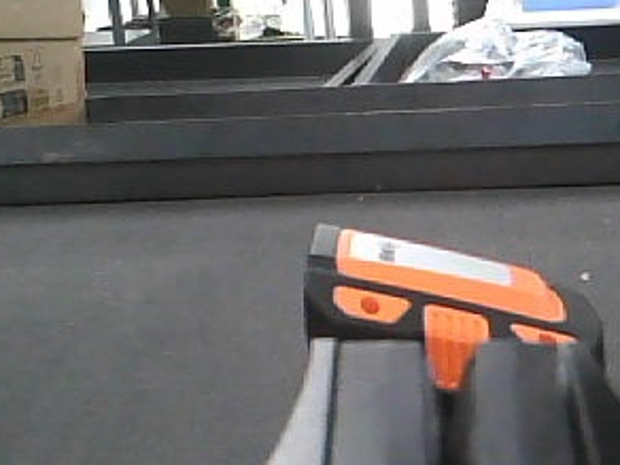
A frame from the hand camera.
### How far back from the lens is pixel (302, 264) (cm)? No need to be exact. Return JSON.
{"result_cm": 84}

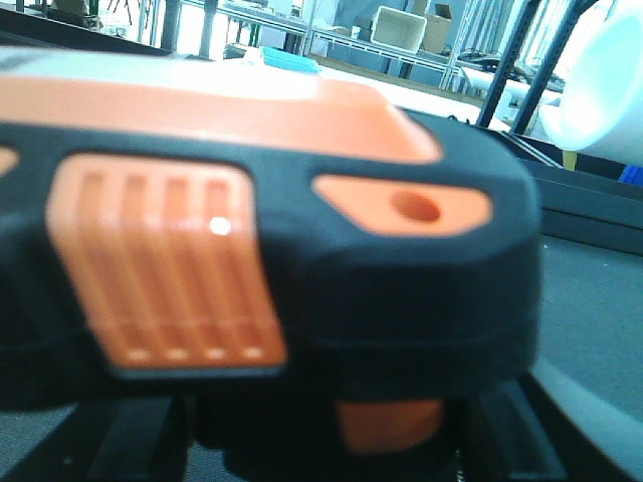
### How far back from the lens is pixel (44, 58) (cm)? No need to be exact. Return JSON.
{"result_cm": 8}

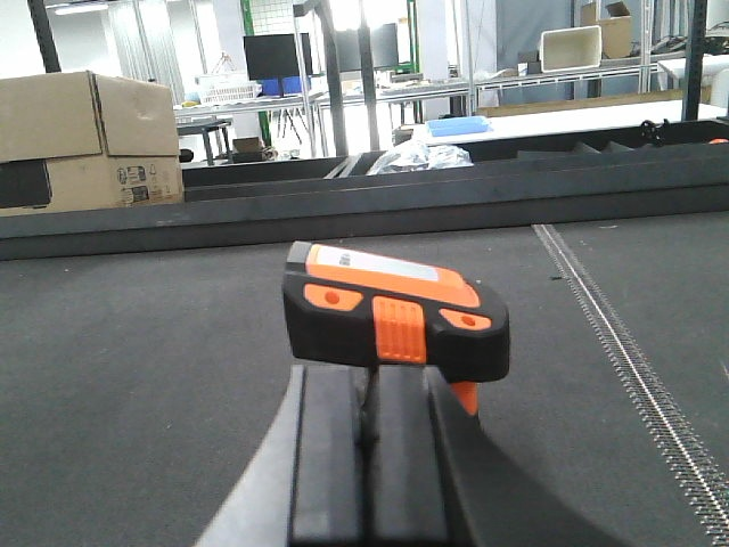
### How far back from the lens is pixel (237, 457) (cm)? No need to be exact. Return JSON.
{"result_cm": 42}

